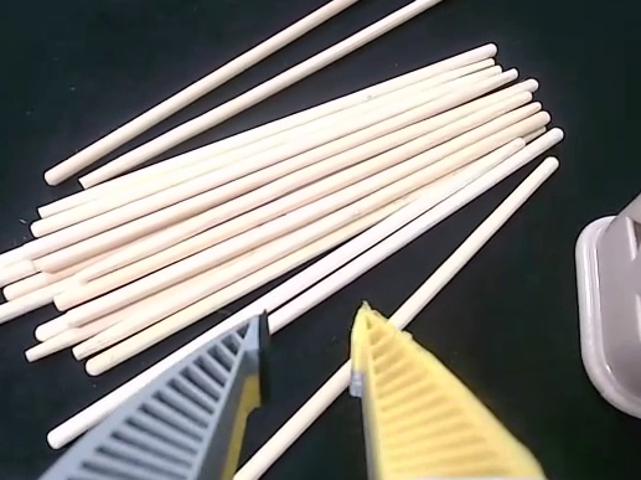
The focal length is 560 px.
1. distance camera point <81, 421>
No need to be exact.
7 in
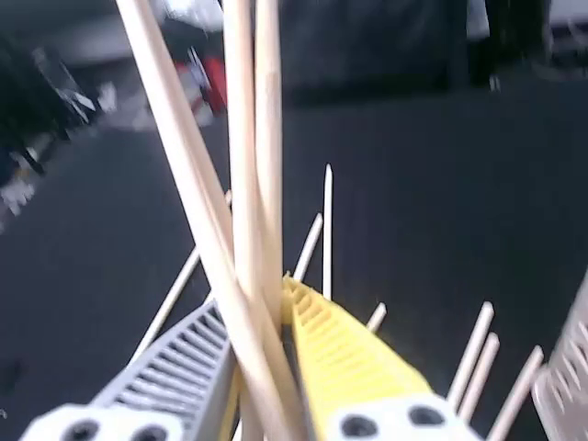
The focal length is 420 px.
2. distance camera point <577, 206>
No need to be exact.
12 in
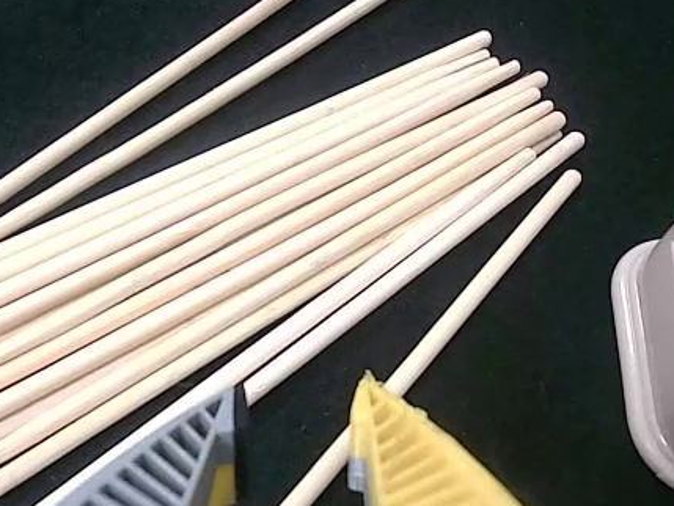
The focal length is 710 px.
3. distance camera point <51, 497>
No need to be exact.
6 in
